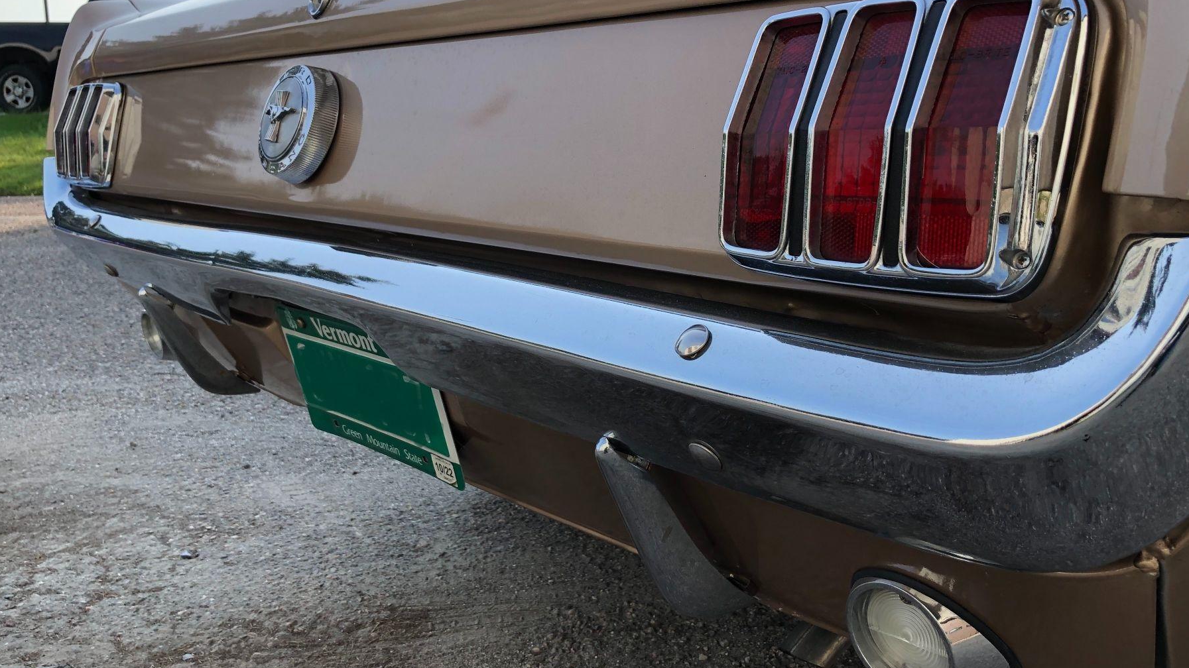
> how long is the green license plate actually, not in the image
The estimated length of the green license plate is 0.9 feet.
